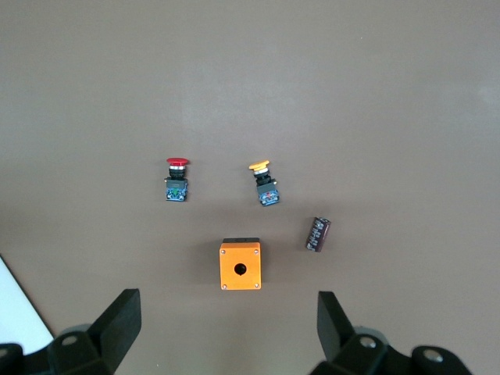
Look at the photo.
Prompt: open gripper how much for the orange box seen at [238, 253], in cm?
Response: 7.2

